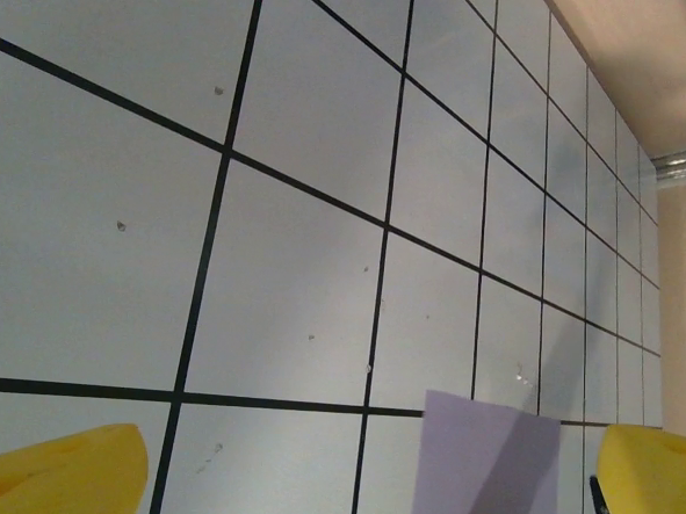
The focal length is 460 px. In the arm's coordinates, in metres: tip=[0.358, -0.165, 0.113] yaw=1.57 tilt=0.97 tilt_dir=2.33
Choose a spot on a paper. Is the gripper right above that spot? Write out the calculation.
Paper: at (485, 491)
Going straight down, the gripper lands at: (160, 402)
Error right in the picture ≈ 0.221 m
Error up in the picture ≈ -0.077 m
Picture right, in the arm's axes = (cos(yaw), sin(yaw)) = (cos(1.57), sin(1.57)) = (0.001, 1.000)
Picture up, in the arm's axes = (-sin(yaw), cos(yaw)) = (-1.000, 0.001)
Move = error right * picture right + error up * picture up = 0.221 * (0.001, 1.000) + (-0.077) * (-1.000, 0.001) = (0.077, 0.221) m
Target = tip + move = (0.358, -0.165) + (0.077, 0.221) = (0.435, 0.056) m
Distance to move = sqrt(0.077^2 + 0.221^2) = 0.234 m
Lined up (within 0.02 m)? 0.234 >= 0.02, so no
